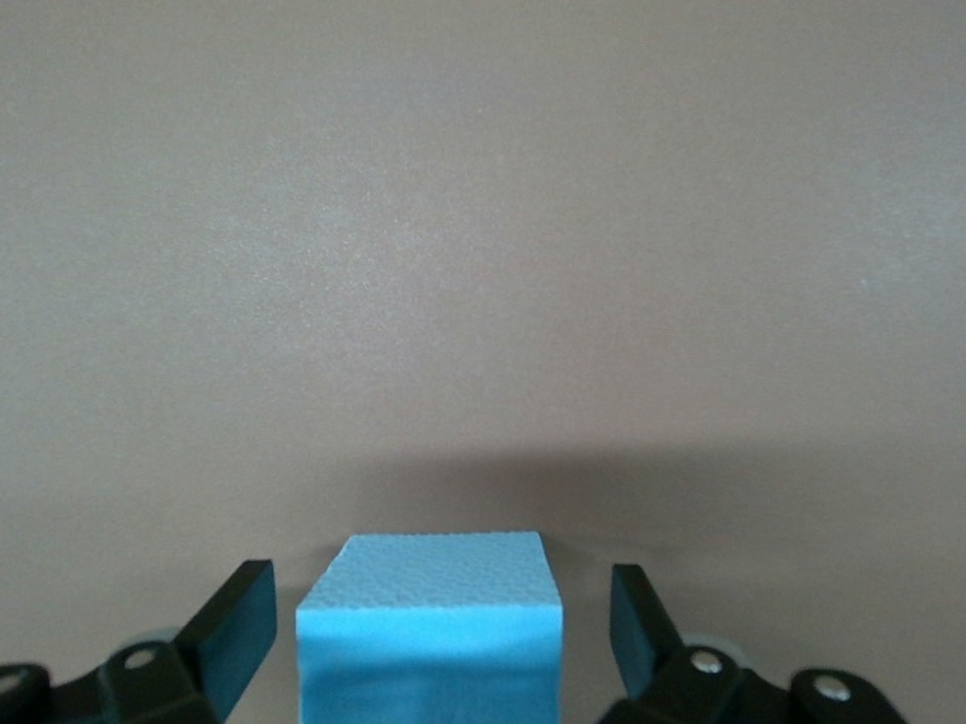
- How far does the blue block at pixel [429, 632] lie from the point of view of this shot?
A) 10 inches
B) 5 inches
- B
